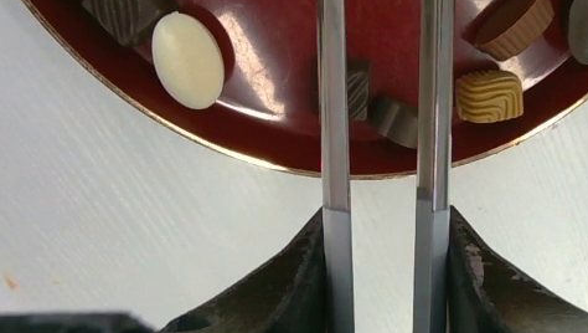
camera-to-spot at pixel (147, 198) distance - 0.28 meters
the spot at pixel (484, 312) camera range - 0.07 meters
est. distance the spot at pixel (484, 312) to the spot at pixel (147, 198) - 0.23 meters
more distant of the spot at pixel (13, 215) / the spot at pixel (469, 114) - the spot at pixel (13, 215)
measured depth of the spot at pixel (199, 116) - 0.24 meters
